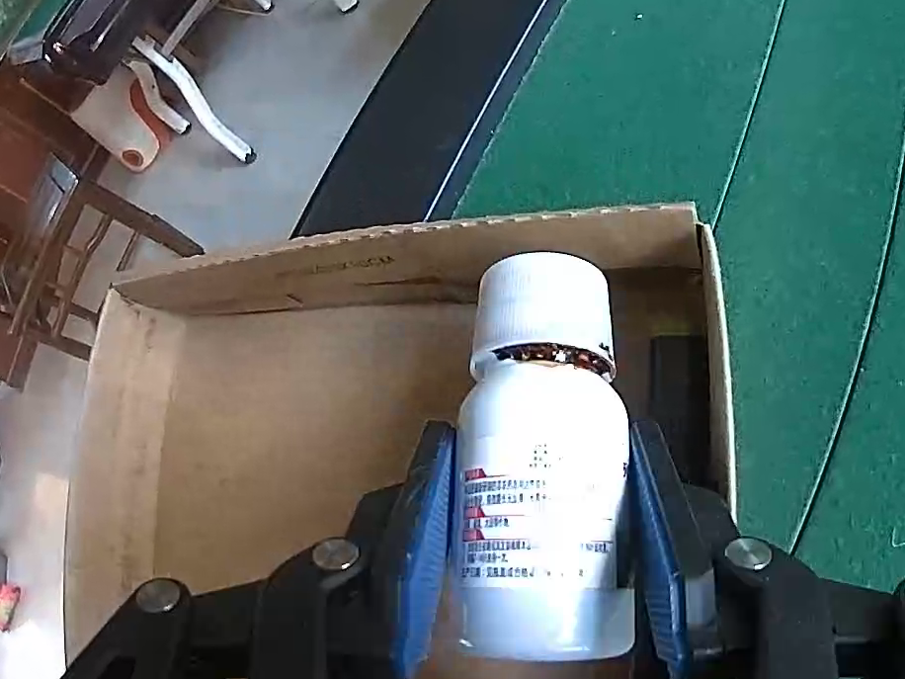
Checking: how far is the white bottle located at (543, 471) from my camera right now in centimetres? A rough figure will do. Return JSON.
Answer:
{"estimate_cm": 10}
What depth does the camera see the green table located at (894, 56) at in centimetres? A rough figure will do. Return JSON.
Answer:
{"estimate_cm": 16}
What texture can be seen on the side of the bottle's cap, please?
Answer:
Fine vertical ridges
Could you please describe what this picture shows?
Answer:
A gripper with blue pads is holding a white bottle over an open box, with a green surface to the right and furniture on the floor in the background.
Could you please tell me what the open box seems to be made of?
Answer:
Brown cardboard
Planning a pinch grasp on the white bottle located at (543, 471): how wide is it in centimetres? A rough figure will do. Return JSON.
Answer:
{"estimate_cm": 3}
